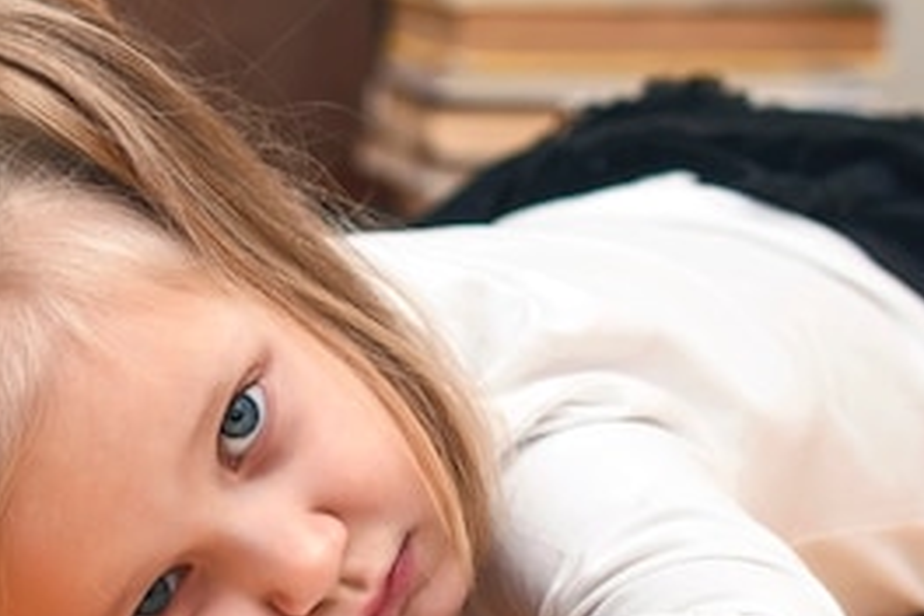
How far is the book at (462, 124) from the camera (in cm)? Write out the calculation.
Edge pixels: (365, 98), (555, 129)
Actual size ≈ 9.7 cm
Size in pixels = √((555 - 365)² + (129 - 98)²) = 193 px
Focal length ≈ 5710 px
Depth = focal length · actual size / size in pixels = 5710 · 9.7 / 193 = 287.0 cm
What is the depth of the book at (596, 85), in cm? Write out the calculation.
Edge pixels: (387, 85), (878, 94)
Actual size ≈ 24.8 cm
Size in pixels = √((878 - 387)² + (94 - 85)²) = 491 px
Depth = focal length · actual size / size in pixels = 5710 · 24.8 / 491 = 288.4 cm
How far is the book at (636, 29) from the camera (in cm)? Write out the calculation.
Edge pixels: (390, 25), (884, 32)
Actual size ≈ 25.0 cm
Size in pixels = √((884 - 390)² + (32 - 25)²) = 494 px
Depth = focal length · actual size / size in pixels = 5710 · 25.0 / 494 = 289.0 cm
